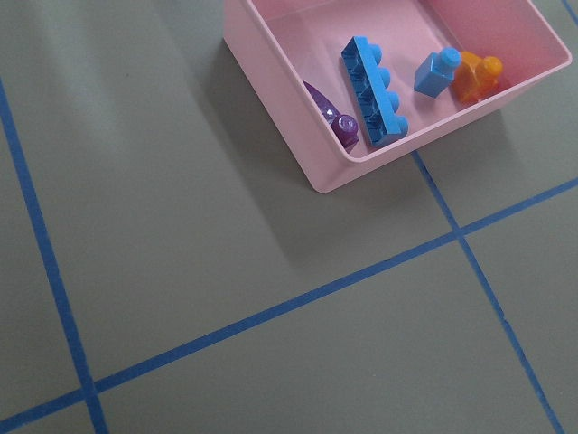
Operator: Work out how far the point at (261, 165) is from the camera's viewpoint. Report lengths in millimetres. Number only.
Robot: 445
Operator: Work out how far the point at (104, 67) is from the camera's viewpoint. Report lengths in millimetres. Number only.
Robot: 437
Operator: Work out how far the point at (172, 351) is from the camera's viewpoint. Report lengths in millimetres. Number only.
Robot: 368
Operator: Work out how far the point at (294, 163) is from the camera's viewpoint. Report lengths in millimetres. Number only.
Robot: 456
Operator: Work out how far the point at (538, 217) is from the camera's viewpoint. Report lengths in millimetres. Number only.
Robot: 512
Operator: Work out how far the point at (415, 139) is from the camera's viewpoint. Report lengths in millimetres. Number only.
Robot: 399
